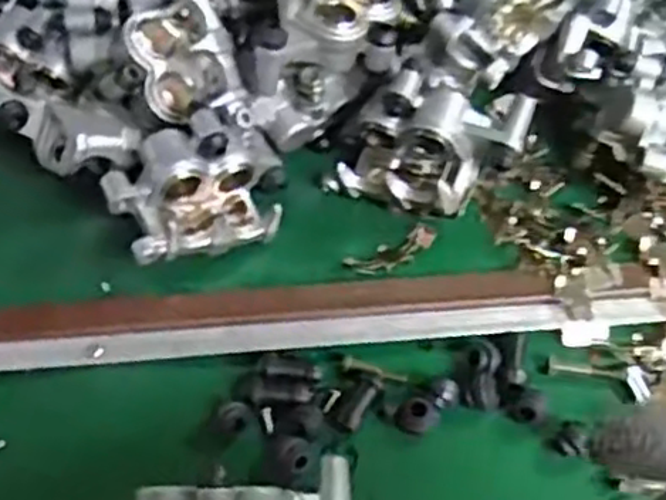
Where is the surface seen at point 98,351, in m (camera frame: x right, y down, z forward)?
(-0.120, 0.052, 0.446)

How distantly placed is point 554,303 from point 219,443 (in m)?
0.19

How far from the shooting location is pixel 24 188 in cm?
53.2

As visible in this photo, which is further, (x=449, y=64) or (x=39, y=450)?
(x=449, y=64)

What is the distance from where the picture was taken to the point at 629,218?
0.52 meters

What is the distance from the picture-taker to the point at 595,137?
0.53 meters

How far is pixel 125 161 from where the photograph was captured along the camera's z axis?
49.0cm

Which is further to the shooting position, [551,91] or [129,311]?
[551,91]

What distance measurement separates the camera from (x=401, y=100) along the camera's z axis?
1.604 ft

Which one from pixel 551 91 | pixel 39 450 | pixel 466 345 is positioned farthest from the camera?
pixel 551 91

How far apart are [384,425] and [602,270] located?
5.98 inches

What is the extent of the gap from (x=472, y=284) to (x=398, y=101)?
109 mm

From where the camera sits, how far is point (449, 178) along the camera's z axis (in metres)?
0.50

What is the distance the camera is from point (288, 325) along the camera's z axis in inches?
18.28

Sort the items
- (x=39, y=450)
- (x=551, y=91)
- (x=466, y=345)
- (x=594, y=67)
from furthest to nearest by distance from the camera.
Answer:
(x=551, y=91)
(x=594, y=67)
(x=466, y=345)
(x=39, y=450)

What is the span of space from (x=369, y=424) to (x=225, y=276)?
130 millimetres

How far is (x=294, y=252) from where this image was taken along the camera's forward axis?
20.16 inches

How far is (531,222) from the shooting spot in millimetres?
507

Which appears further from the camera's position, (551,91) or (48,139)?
(551,91)

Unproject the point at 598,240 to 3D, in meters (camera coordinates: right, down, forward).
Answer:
(0.149, -0.005, 0.498)

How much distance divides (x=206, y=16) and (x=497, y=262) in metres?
0.21

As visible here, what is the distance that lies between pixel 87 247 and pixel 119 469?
144 millimetres

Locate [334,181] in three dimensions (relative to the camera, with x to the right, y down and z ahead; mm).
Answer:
(1, -41, 527)
